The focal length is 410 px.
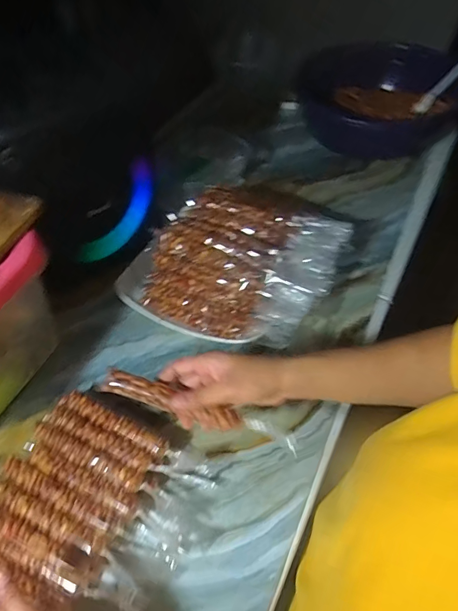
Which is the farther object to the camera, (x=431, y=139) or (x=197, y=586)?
(x=431, y=139)

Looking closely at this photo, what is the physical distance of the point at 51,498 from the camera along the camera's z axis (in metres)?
0.409

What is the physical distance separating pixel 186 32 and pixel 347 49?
1.233 ft

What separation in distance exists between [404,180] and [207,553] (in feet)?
2.524

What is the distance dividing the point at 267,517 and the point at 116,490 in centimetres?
16.8

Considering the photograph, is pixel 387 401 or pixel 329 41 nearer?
pixel 387 401

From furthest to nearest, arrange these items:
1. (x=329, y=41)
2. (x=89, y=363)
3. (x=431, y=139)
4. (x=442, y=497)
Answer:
(x=329, y=41)
(x=431, y=139)
(x=89, y=363)
(x=442, y=497)

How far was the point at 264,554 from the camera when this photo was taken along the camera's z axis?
41.8 cm

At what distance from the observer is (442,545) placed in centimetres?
22.7

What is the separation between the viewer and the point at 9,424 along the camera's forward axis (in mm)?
508

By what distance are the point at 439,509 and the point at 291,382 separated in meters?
0.183

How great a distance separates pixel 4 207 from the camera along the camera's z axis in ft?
1.495

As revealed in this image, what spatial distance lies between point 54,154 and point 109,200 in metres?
0.095

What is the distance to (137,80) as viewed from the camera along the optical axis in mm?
808

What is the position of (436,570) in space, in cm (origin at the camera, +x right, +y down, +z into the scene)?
(11.2, 14.4, 22.2)

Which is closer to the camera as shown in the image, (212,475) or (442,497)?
(442,497)

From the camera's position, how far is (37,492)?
0.412 metres

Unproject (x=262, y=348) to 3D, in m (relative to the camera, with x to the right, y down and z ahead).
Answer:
(0.043, 0.058, 0.546)

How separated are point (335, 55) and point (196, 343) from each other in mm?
872

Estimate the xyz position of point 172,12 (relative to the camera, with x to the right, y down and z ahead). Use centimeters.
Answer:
(-13.4, -67.1, 101.3)

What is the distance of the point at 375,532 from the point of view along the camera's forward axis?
27.9 cm

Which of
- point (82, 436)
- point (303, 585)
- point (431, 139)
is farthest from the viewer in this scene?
point (431, 139)

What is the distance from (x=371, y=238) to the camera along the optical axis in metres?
0.747
